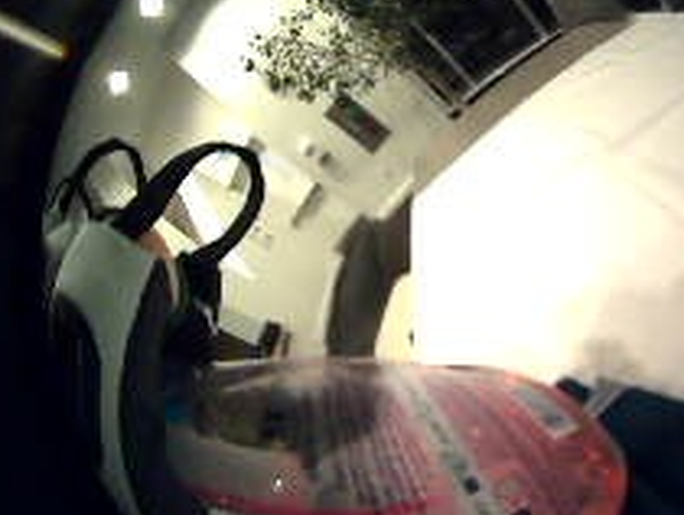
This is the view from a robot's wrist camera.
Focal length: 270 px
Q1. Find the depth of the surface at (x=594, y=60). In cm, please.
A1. About 23.6 cm from the camera.

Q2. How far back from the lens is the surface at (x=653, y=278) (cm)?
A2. That's 10.5 cm.

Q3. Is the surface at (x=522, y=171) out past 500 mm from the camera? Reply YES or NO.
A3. NO

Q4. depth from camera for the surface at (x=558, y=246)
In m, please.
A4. Around 0.208 m.

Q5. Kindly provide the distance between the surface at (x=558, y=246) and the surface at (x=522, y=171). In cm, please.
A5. My estimate is 15.3 cm.

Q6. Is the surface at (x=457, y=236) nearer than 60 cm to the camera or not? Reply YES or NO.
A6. YES

